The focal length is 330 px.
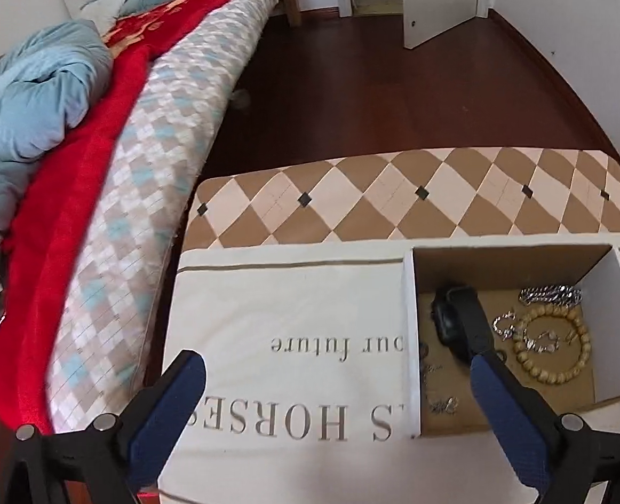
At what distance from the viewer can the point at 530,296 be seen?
0.775 ft

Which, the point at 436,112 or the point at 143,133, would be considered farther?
the point at 436,112

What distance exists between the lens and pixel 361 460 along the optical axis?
0.21 m

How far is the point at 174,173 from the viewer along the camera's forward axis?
43.2 centimetres

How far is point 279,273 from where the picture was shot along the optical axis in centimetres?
30.3

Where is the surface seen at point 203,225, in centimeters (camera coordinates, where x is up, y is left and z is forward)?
(3.0, 11.9, 35.2)

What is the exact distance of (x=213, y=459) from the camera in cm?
22.6

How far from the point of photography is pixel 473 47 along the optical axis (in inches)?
49.67

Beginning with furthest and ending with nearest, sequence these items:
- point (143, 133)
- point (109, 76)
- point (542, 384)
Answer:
point (109, 76) → point (143, 133) → point (542, 384)

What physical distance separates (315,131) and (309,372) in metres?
0.98

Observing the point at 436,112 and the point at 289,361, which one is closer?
the point at 289,361

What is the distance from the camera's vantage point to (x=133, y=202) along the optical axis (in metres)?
0.39

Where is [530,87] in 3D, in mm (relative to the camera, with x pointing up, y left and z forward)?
(725, -938, 1051)

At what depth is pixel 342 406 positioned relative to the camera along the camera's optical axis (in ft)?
0.76

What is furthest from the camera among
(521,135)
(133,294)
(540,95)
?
(540,95)

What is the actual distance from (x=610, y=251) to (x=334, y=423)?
26.2 cm

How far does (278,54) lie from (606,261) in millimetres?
1689

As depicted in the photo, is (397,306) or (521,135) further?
(521,135)

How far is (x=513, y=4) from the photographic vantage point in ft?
3.71

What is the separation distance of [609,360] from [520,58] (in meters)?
1.68

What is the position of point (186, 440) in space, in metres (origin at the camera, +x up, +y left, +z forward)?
(-0.163, 0.111, 0.237)

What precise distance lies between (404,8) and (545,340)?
1.45m

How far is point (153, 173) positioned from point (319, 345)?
1.098 ft
